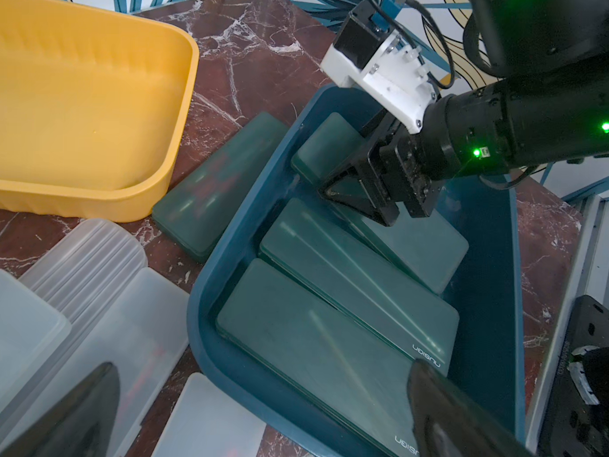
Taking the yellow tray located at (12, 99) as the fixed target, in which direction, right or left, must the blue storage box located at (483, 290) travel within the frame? left
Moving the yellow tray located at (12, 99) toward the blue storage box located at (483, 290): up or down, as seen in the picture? down
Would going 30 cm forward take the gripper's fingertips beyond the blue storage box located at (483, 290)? Yes.
